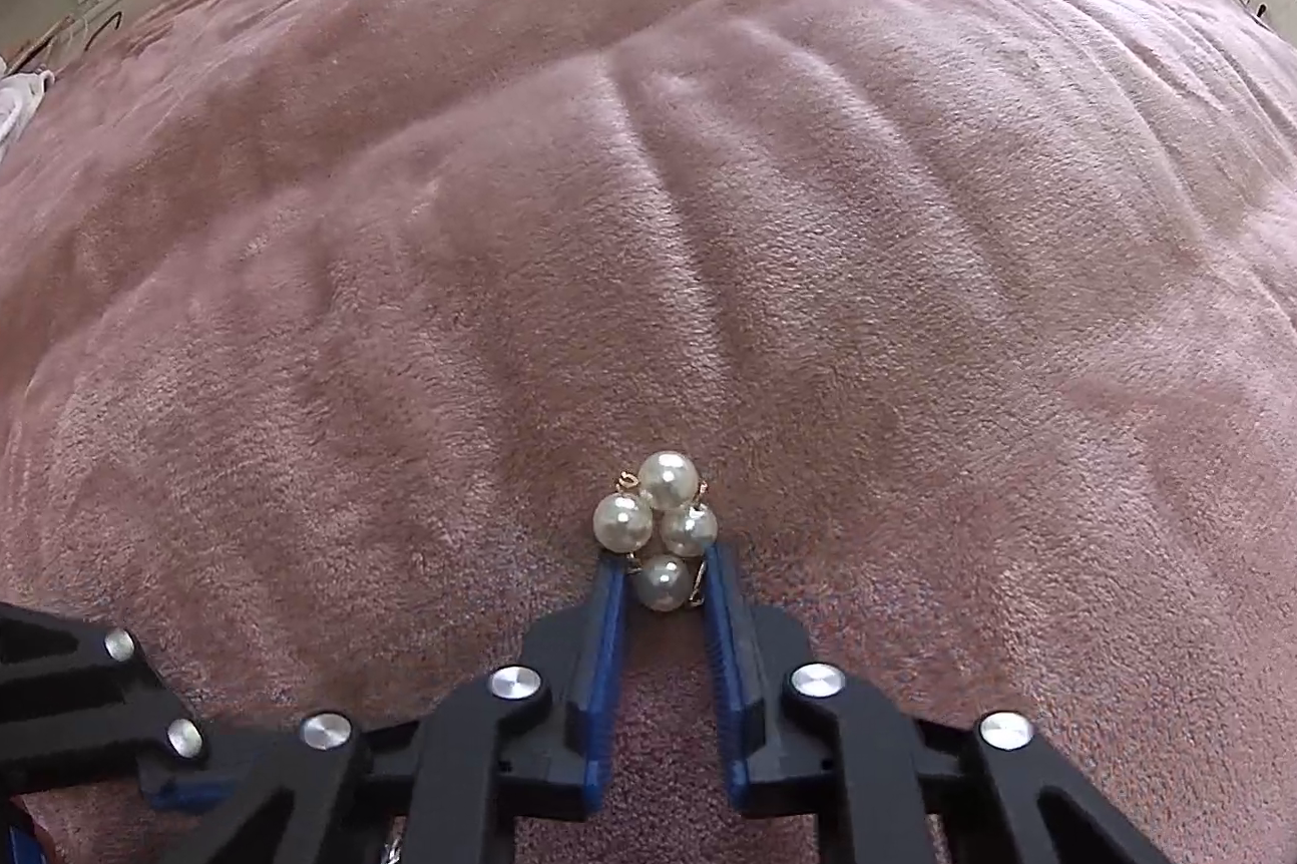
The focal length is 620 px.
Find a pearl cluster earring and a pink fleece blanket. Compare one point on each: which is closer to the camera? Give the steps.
Pearl cluster earring: at (660, 498), depth ≈ 11.6 cm
Pink fleece blanket: at (894, 176), depth ≈ 14.8 cm
Comparison: 11.6 < 14.8
Answer: pearl cluster earring
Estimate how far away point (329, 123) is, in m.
0.180
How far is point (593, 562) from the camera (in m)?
0.118
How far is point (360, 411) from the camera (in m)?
0.129
